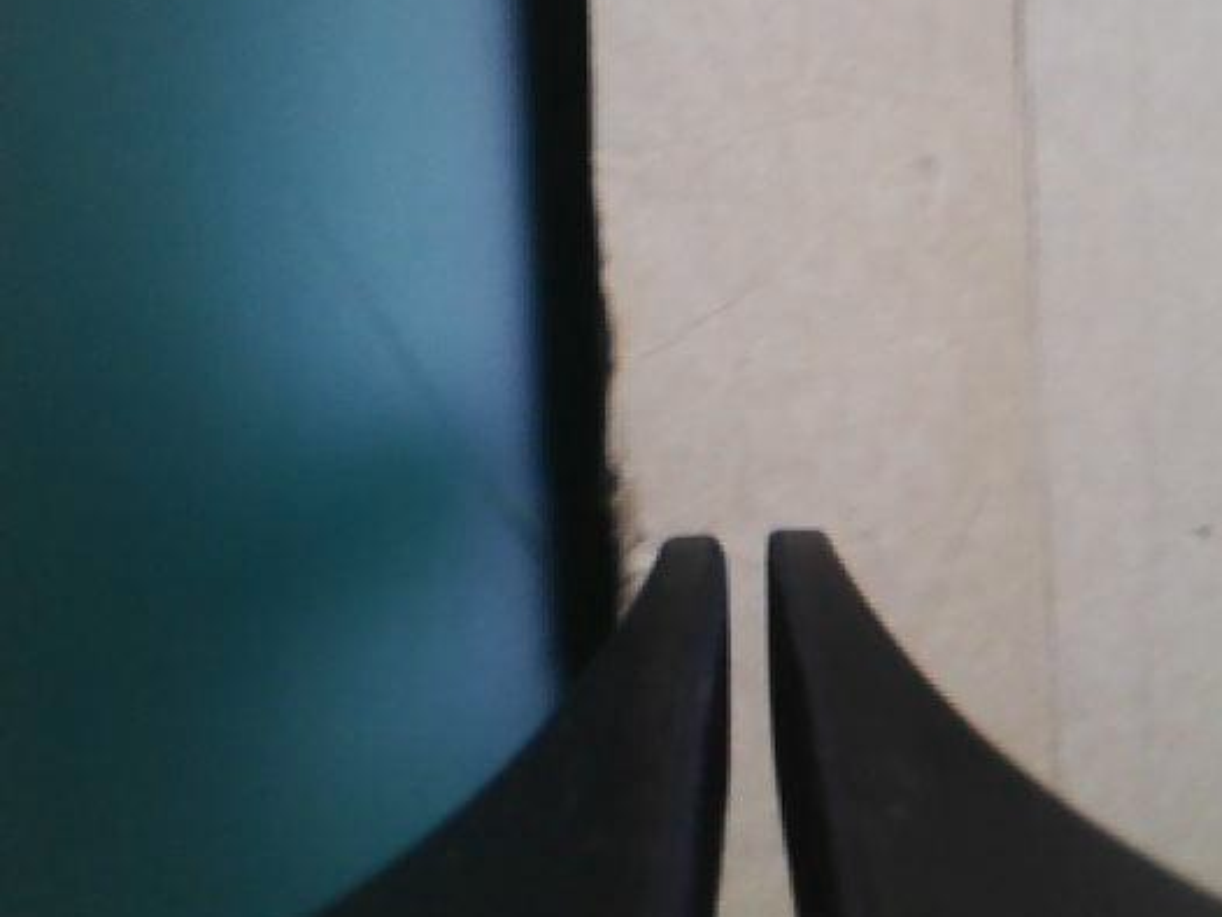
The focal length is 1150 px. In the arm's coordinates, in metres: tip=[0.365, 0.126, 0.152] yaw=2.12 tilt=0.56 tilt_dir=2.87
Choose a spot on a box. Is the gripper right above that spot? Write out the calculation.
Box: pixel (1048, 280)
Going straight down, the gripper lands at: (541, 509)
Gap right in the picture ≈ 0.118 m
Gap up in the picture ≈ 0.038 m
Picture right, in the arm's axes = (cos(yaw), sin(yaw)) = (cos(2.12), sin(2.12)) = (-0.522, 0.853)
Picture up, in the arm's axes = (-sin(yaw), cos(yaw)) = (-0.853, -0.522)
Move = gap right × picture right + gap up × picture up = 0.118 × (-0.522, 0.853) + 0.038 × (-0.853, -0.522) = (-0.094, 0.081) m
Target = tip + move = (0.365, 0.126) + (-0.094, 0.081) = (0.271, 0.207) m
Length of the move = √((-0.094)² + 0.081²) = 0.124 m
Lined up (within 0.02 m)? 0.124 ≥ 0.02, so no
